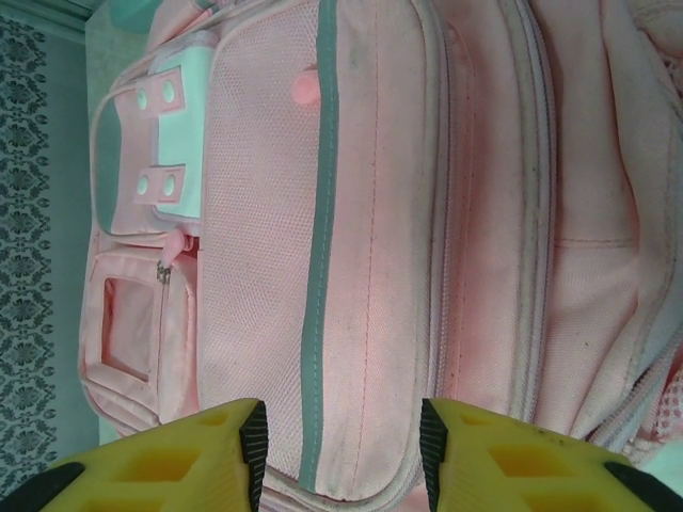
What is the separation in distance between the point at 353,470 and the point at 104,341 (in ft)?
0.844

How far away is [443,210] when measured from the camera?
14.1 cm

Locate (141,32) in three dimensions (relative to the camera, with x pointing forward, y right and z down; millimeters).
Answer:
(469, -226, -258)

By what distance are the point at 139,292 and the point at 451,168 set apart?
0.832 ft

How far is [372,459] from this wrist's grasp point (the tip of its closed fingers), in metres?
0.079

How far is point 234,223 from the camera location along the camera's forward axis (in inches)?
8.57

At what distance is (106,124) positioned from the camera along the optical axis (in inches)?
13.16

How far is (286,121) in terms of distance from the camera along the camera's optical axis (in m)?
0.192

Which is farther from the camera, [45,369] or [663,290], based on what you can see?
[45,369]

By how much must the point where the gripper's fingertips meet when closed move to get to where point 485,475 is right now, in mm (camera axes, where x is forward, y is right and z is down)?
(-34, 20, -4)

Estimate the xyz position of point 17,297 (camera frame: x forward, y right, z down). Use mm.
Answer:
(558, -436, 49)

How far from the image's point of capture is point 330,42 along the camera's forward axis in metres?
0.169

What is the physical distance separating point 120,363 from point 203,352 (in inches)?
5.29

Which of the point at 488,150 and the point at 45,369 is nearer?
the point at 488,150

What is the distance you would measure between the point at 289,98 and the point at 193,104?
89 millimetres

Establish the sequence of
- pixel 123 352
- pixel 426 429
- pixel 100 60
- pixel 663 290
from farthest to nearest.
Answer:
pixel 100 60, pixel 123 352, pixel 663 290, pixel 426 429

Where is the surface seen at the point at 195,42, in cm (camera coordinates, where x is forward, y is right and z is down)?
(24.5, -8.6, -12.8)

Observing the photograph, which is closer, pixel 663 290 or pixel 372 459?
pixel 663 290

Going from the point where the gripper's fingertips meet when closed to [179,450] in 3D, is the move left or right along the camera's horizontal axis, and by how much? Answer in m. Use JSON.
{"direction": "left", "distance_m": 0.028}

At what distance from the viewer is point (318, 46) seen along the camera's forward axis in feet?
0.564

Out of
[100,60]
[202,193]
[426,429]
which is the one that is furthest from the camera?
[100,60]

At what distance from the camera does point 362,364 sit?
15.9cm

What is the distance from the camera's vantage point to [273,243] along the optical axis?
0.652ft

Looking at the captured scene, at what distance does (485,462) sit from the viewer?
6.3cm

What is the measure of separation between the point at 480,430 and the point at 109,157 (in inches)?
14.02

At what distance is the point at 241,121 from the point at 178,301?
113 millimetres

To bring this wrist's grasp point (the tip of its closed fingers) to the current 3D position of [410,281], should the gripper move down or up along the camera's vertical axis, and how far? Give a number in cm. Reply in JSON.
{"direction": "up", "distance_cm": 2.8}
